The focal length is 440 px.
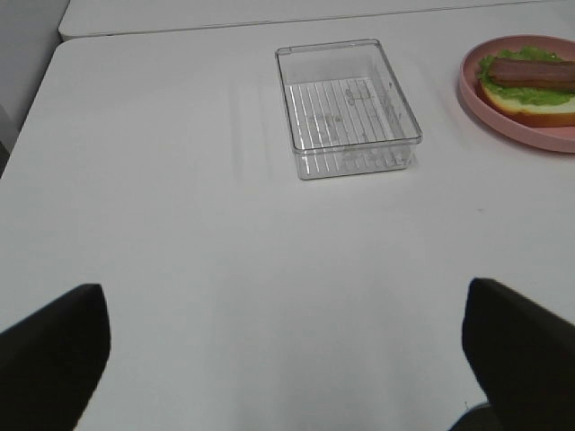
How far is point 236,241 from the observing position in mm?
432

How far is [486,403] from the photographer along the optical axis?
332 mm

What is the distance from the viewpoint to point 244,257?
1.375 feet

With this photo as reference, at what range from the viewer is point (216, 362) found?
356 millimetres

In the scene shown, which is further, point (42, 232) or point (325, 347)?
point (42, 232)

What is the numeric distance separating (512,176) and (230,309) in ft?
1.067

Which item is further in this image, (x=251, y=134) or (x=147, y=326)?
(x=251, y=134)

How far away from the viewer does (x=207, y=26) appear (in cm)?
69.2

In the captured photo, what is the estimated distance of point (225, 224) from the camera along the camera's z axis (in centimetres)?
44.5

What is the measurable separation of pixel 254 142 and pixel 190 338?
0.791 feet

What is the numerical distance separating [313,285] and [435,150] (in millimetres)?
223

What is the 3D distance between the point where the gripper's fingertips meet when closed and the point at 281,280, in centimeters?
28.5

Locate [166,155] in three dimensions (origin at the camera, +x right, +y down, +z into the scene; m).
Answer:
(-0.137, -0.046, 0.511)

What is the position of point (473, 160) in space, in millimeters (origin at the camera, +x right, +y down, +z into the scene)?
(208, -39, 493)

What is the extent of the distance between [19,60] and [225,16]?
301 millimetres

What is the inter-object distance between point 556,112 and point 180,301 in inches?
17.78

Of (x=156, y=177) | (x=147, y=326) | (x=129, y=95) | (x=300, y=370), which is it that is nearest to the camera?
(x=300, y=370)

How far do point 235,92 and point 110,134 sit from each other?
165 mm

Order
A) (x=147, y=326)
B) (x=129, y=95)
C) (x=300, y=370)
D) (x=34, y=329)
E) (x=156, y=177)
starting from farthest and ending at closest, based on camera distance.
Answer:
(x=129, y=95), (x=156, y=177), (x=147, y=326), (x=300, y=370), (x=34, y=329)

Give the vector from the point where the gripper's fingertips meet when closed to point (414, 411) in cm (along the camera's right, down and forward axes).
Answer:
(9.4, 12.7, 20.7)

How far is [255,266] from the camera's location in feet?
1.353

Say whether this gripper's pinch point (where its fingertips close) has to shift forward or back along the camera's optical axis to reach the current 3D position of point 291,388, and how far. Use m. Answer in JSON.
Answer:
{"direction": "forward", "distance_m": 0.220}

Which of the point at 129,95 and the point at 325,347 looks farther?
the point at 129,95

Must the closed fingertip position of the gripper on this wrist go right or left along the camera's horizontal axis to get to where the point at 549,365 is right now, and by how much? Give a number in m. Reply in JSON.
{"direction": "right", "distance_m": 0.052}

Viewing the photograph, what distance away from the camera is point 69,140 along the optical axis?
0.532m

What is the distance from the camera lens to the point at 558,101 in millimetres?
512

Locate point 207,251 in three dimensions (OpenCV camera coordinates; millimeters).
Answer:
(-74, 54, 424)
